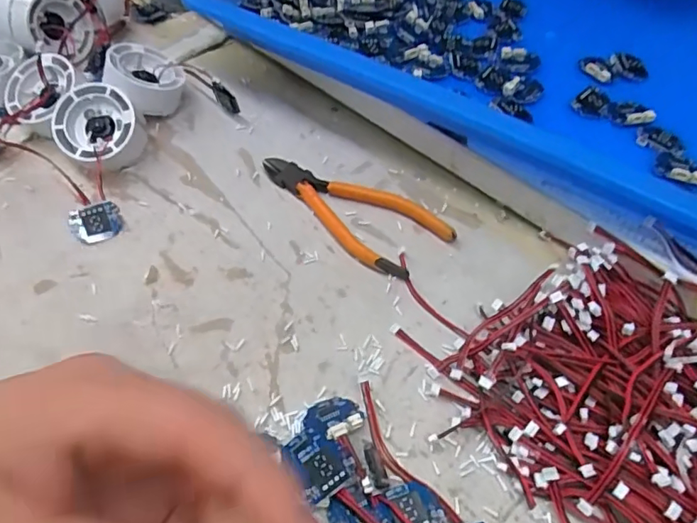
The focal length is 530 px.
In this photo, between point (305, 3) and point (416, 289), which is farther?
point (305, 3)

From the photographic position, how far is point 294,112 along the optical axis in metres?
0.41

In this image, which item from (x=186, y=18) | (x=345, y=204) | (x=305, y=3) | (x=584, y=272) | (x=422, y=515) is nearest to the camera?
(x=422, y=515)

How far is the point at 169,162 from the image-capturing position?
376mm

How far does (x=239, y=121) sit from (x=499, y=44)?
0.20 m

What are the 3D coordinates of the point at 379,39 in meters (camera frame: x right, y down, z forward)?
(0.022, -0.160, 0.387)

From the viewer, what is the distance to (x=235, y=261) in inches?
12.45

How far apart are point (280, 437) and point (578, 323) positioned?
0.513 feet

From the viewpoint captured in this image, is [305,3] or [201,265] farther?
[305,3]

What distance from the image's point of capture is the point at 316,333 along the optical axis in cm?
29.1

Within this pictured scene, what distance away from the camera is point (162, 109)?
396 mm

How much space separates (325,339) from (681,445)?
0.17 metres

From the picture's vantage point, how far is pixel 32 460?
12.1cm

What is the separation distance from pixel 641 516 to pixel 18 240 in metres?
0.37

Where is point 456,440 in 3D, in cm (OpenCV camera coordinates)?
(5.2, 8.6, 25.6)

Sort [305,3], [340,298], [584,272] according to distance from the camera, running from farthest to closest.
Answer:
[305,3]
[340,298]
[584,272]

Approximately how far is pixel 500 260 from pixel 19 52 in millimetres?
397

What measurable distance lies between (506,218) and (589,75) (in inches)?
4.86

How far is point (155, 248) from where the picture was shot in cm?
32.8

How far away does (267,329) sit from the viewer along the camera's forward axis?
0.961 ft

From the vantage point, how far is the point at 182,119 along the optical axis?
402mm

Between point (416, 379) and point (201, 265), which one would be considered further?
point (201, 265)

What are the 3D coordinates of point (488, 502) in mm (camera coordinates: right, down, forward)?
(63, 108, 239)
